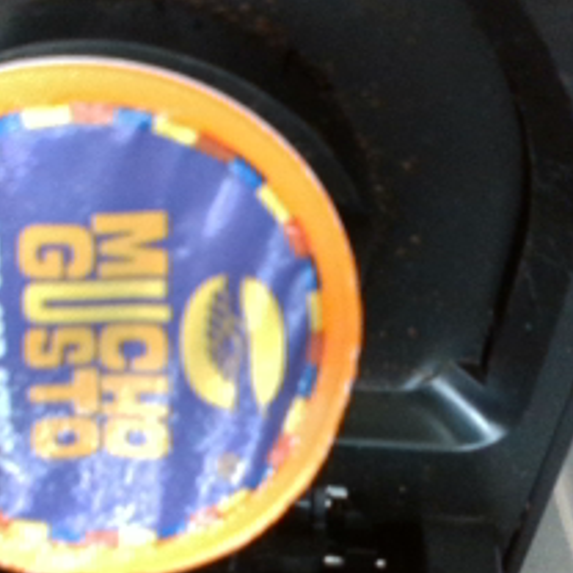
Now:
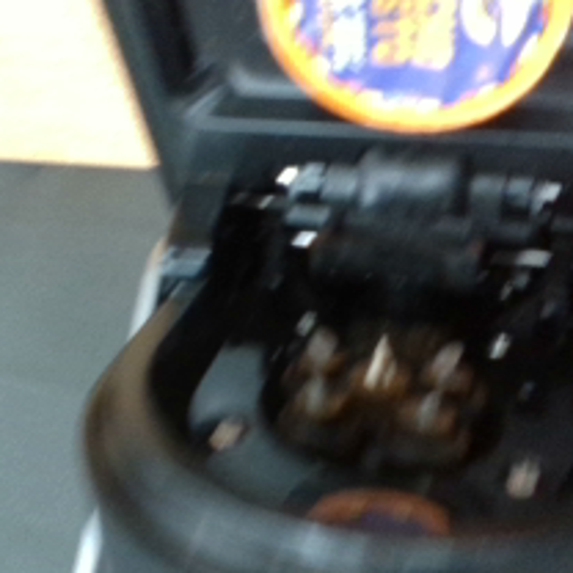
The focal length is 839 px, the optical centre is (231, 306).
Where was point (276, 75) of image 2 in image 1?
out of view
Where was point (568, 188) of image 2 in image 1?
[358, 490]
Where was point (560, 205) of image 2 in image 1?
[351, 505]
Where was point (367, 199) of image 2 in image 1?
hidden
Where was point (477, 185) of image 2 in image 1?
hidden
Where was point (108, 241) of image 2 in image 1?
out of view
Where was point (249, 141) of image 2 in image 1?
out of view
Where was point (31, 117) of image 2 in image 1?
out of view
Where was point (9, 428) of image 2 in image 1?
out of view
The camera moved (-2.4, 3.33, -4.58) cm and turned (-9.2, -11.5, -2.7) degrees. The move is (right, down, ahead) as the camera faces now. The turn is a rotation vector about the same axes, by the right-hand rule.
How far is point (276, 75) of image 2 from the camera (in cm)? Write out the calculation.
In image 1: out of view, so can't triangulate
Depth by eye: about 17.6 cm
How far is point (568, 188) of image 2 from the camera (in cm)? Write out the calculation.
In image 1: (358, 490)
Lens distortion: small
With the camera's turn undone = (358, 490) rotated by (9.2, 11.5, 2.7) degrees = (527, 368)
Disparity in y = 368 - 188 = 180 px
Pixels from centre = 368 - 306 = 62 px
Depth = (focal length * move down - pixels from centre * move ahead) / disparity = (839 * 3.33 - 62 * (-4.58)) / 180 = (2793.87 - (-283.96)) / 180 = 3077.83 / 180 = 17.1 cm
